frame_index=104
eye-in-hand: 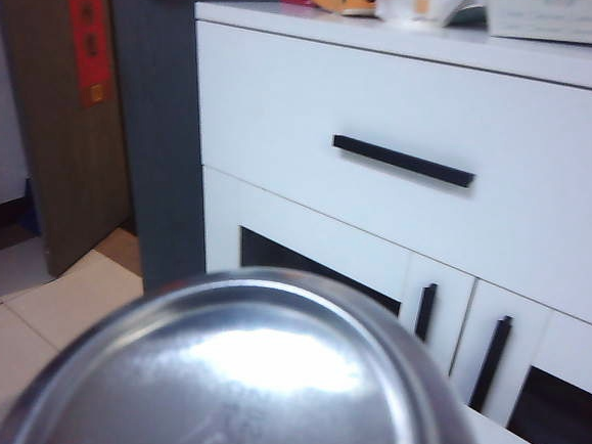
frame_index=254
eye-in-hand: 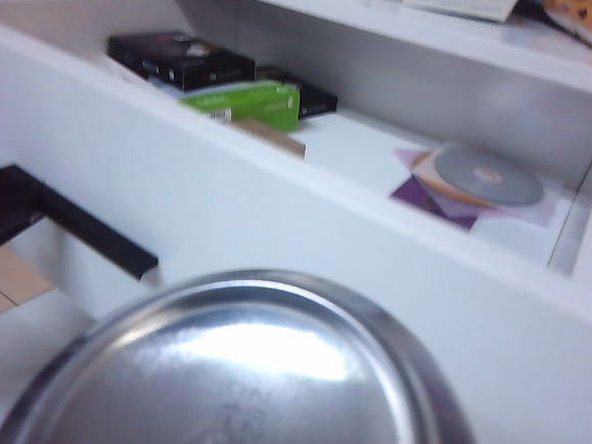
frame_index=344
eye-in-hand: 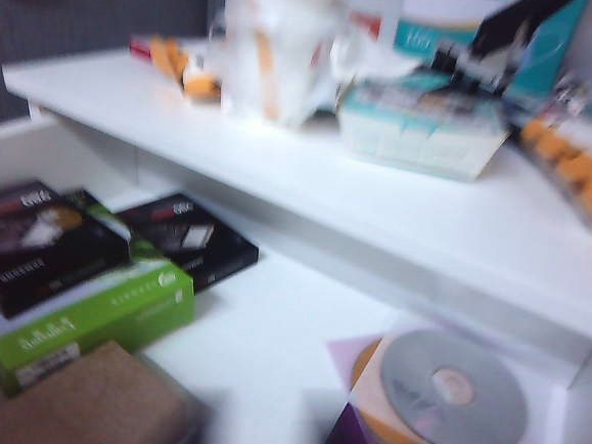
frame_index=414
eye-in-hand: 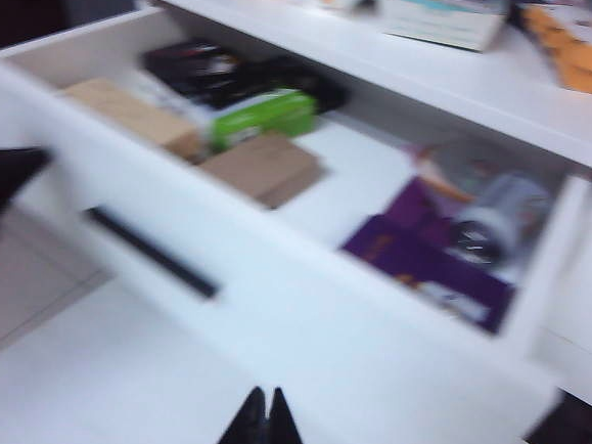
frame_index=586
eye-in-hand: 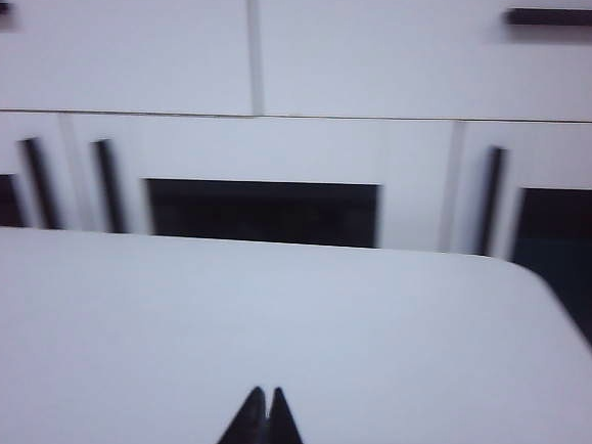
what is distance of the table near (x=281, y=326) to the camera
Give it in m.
0.343m
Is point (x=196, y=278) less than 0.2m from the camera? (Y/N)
N
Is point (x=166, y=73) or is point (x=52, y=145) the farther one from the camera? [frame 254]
point (x=166, y=73)
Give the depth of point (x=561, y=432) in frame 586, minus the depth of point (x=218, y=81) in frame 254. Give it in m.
-0.241m
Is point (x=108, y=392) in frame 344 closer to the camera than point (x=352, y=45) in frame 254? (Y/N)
Y
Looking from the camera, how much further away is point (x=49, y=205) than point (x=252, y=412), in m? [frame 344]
0.065m
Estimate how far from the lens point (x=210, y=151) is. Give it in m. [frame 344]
0.357m
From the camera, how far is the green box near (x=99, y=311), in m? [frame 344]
0.346m
